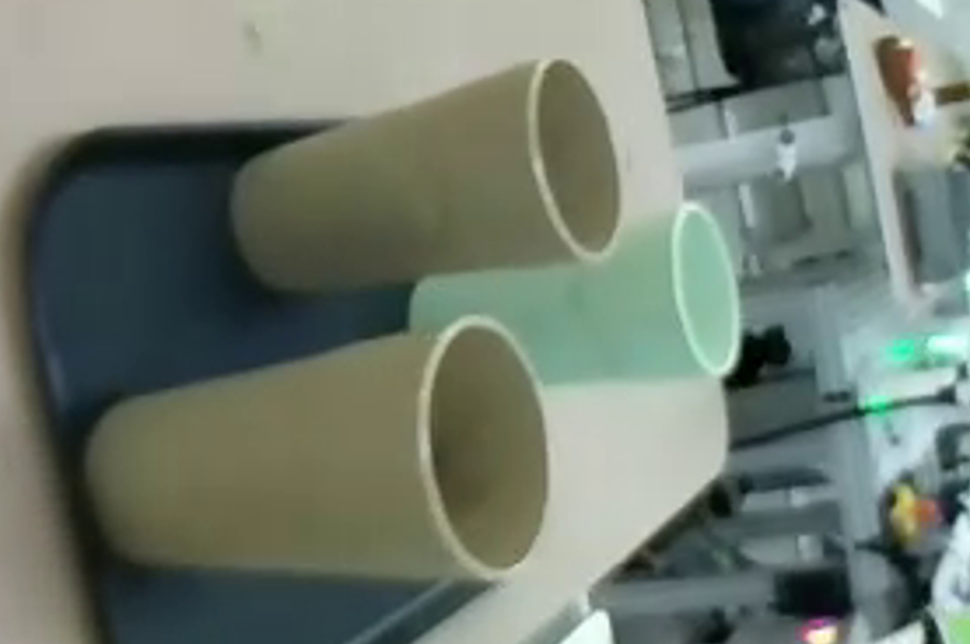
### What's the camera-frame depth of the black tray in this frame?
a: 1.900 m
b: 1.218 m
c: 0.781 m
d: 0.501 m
d

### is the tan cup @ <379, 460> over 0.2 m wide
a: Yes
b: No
b

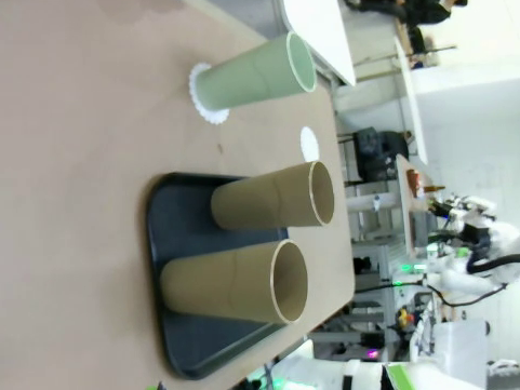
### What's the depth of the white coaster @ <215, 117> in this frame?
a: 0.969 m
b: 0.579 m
b

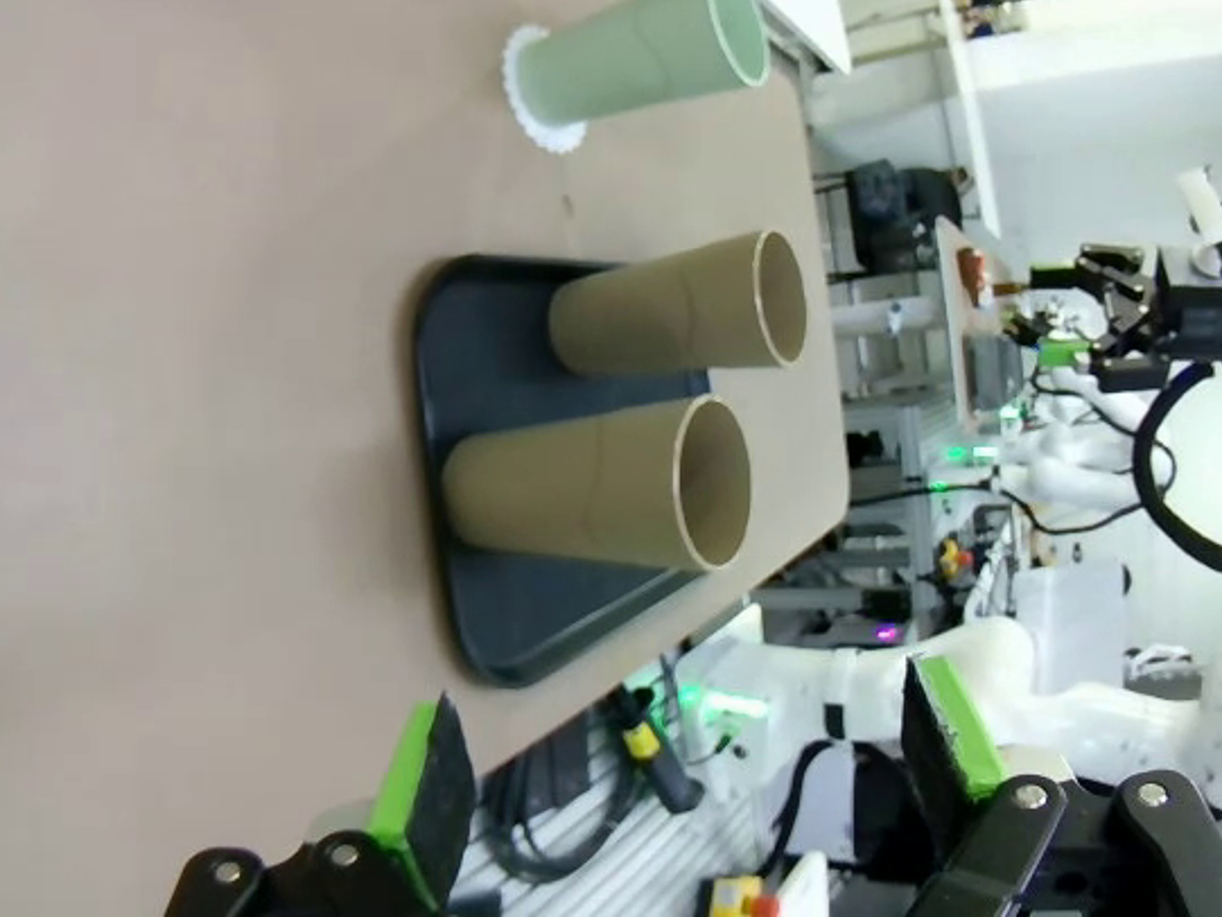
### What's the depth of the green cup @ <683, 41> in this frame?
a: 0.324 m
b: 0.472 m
b

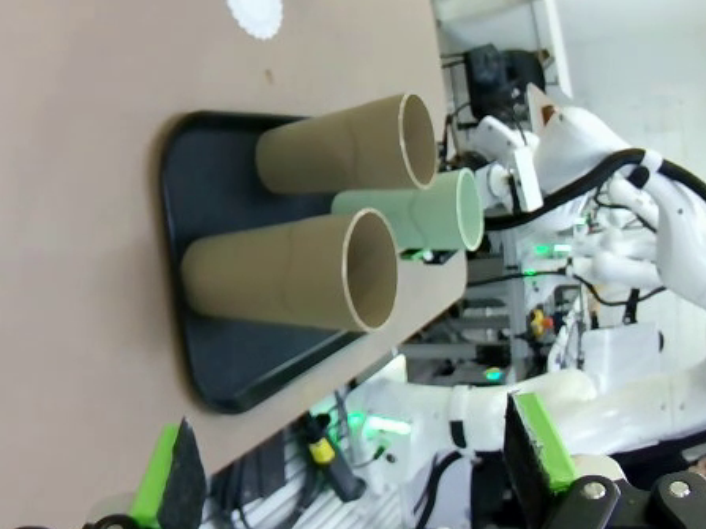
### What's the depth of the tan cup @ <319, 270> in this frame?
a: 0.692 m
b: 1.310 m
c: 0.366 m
c

